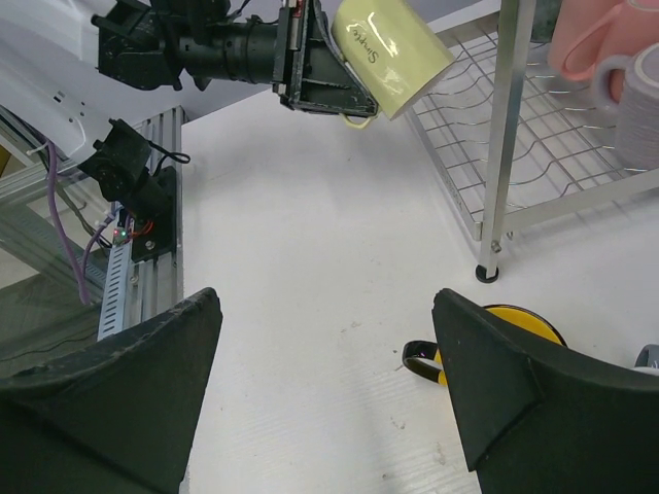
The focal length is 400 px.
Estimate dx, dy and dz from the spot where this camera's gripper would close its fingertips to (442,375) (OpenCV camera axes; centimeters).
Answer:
(9.9, 9.2, 20.1)

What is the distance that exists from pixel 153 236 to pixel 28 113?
0.21 metres

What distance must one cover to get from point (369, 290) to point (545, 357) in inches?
14.66

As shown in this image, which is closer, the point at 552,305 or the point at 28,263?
the point at 552,305

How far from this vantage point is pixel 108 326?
535 millimetres

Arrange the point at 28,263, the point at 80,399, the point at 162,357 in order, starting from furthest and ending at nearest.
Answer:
the point at 28,263 > the point at 162,357 > the point at 80,399

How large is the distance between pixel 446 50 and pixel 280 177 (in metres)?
0.32

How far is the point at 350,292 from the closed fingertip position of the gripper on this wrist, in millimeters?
313

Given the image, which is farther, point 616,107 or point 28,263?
point 28,263

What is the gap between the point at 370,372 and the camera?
1.310 feet

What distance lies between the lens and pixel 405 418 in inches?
14.36

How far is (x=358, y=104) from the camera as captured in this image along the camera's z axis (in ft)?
1.30

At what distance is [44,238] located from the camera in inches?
38.77

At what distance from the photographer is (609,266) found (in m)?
0.40

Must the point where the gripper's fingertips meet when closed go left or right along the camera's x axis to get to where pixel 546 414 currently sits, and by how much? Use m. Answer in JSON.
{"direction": "right", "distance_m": 0.041}

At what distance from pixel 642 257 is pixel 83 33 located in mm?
597

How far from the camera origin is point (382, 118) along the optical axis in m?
0.63

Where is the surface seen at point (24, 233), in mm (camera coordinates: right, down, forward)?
(-726, -40, 938)

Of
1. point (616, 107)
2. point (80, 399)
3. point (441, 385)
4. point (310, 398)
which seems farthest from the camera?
point (616, 107)

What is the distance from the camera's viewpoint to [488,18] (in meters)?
0.59

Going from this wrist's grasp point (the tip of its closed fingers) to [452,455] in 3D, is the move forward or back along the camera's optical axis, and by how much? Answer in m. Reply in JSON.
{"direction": "forward", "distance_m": 0.188}

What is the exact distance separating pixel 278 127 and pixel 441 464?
0.57 metres

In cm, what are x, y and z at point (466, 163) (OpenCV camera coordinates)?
(17.8, -11.4, 52.4)

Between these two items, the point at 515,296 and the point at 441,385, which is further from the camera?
the point at 515,296

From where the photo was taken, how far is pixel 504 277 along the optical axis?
420 mm

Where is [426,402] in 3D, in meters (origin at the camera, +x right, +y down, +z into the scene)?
(0.088, 0.141, 0.368)
